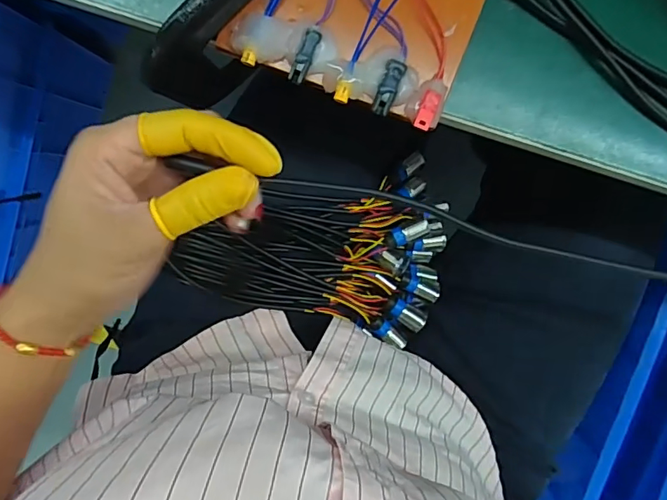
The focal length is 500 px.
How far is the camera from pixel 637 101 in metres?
0.26

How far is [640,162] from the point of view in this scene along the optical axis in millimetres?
267

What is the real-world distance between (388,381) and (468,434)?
0.290ft

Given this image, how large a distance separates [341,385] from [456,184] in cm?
30.4

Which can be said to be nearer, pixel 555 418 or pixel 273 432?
pixel 273 432

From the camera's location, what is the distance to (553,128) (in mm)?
265

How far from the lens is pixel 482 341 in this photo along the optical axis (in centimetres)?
41.1

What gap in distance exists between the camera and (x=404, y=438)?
1.114 feet

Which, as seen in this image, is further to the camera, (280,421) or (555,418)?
(555,418)

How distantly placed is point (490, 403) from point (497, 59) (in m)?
0.27

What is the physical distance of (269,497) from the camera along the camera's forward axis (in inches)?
7.98

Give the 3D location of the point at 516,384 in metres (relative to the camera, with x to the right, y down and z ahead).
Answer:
(0.149, 0.110, 0.406)

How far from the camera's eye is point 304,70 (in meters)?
0.25

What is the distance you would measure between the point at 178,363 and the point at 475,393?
0.24m

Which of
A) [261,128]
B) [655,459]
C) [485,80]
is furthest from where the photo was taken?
[655,459]

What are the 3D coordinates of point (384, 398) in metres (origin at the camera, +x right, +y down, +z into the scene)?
(0.037, 0.108, 0.365)

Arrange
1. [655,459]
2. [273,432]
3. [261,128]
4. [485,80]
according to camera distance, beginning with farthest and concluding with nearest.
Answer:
[655,459], [261,128], [485,80], [273,432]

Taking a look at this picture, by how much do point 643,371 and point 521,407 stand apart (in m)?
0.26

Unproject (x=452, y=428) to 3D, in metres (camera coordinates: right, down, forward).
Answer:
(0.094, 0.142, 0.396)

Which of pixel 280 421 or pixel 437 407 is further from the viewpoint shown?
pixel 437 407

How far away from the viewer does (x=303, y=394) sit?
1.085 feet

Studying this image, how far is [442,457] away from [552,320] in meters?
0.15

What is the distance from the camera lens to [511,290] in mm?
405
